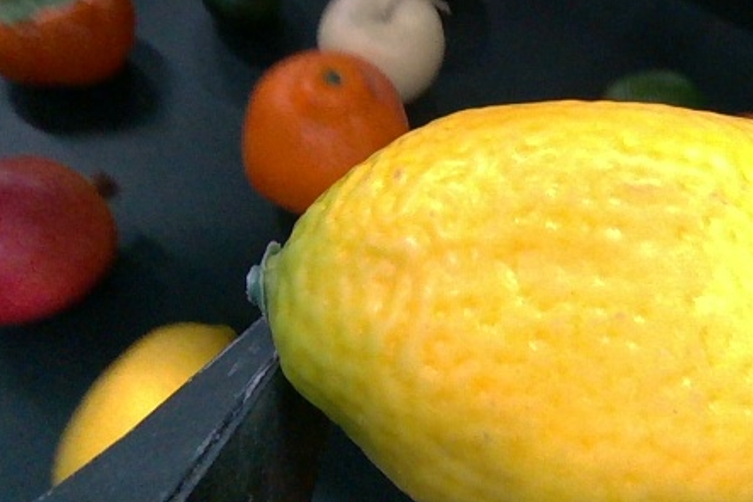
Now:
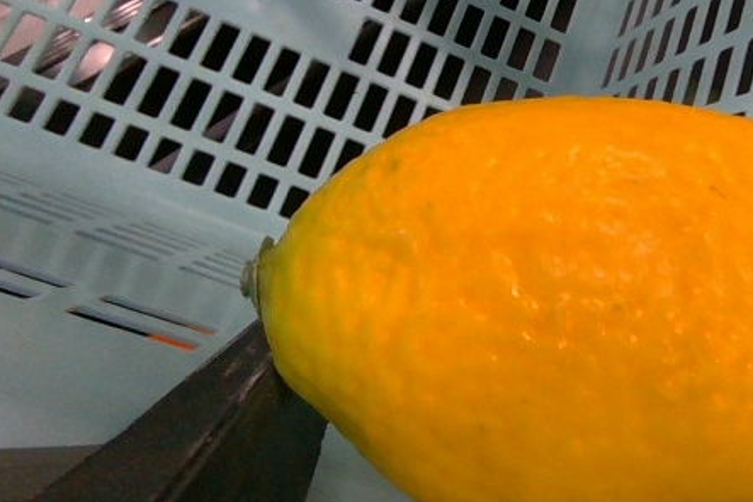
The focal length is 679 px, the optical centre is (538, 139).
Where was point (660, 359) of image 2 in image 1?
moved
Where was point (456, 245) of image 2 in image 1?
moved
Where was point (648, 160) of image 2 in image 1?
moved
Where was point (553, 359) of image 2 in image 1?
moved
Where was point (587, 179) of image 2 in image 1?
moved
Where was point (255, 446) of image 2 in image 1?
on the gripper
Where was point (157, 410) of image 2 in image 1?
on the gripper
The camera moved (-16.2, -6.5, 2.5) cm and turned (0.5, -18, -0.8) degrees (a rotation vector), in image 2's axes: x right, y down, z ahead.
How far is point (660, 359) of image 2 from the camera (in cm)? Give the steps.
In image 1: it moved, so can't triangulate
Estimated depth ≈ 6.4 cm
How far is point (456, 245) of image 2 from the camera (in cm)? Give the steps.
In image 1: it moved, so can't triangulate
Estimated depth ≈ 6.7 cm
